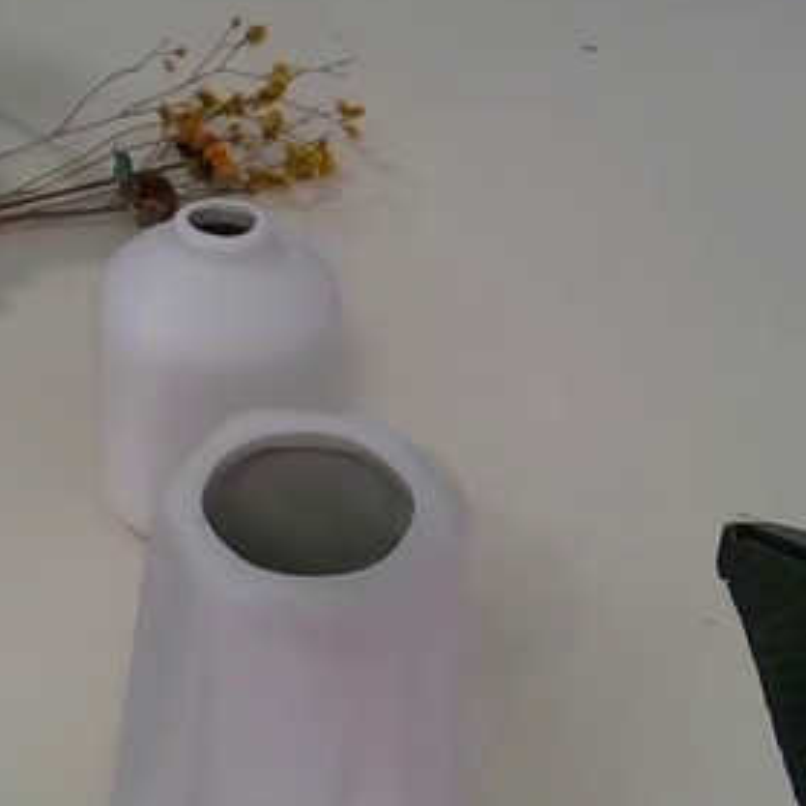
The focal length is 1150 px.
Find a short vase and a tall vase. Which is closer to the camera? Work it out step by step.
Short vase: pixel (218, 352), depth ≈ 30.1 cm
Tall vase: pixel (279, 787), depth ≈ 17.5 cm
Compare the depths: 17.5 < 30.1
Closer to the camera: tall vase
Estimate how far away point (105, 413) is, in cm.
33.8
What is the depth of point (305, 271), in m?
0.314
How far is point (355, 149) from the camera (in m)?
0.542
